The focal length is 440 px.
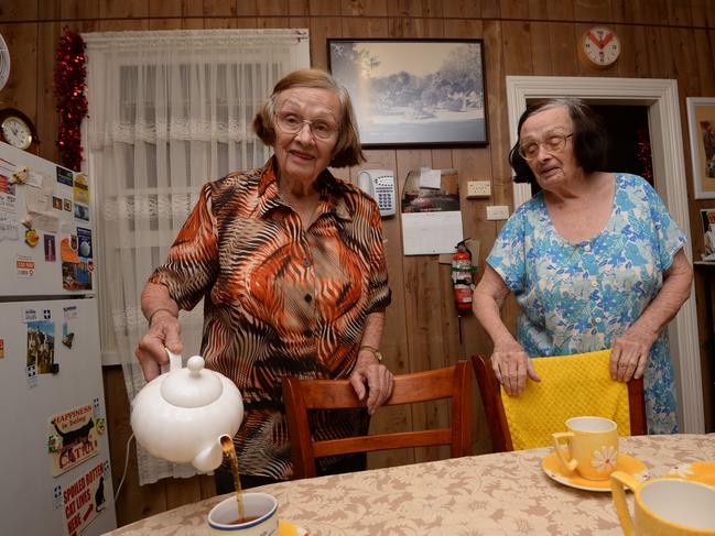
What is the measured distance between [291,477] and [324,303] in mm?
419

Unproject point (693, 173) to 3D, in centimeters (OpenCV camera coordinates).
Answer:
(207, -59, 272)

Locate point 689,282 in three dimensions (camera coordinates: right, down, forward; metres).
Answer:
(0.95, 0.04, 1.25)

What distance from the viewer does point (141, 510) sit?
2.29 m

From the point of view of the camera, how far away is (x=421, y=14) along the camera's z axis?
98.3 inches

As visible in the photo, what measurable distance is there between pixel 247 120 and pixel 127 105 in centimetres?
63

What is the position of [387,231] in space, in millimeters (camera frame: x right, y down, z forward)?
(166, -202, 2449)

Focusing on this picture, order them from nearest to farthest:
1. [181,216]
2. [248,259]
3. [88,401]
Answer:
1. [248,259]
2. [88,401]
3. [181,216]

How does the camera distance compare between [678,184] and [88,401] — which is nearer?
[88,401]

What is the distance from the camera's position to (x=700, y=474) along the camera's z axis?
2.02ft

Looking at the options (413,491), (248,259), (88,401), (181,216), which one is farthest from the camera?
(181,216)

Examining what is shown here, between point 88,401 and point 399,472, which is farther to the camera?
point 88,401

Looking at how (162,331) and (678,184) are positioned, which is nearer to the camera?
(162,331)

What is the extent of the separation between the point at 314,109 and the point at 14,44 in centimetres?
228

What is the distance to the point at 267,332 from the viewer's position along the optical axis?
1.05 m

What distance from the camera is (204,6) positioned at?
2.39m

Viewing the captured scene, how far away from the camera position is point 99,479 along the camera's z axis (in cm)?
193

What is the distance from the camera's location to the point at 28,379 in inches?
62.7

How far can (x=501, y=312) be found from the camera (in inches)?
99.5

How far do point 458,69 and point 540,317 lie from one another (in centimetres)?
172

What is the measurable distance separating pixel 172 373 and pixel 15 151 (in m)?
1.60

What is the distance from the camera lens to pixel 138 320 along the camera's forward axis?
2238 millimetres

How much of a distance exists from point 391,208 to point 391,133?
1.40 feet
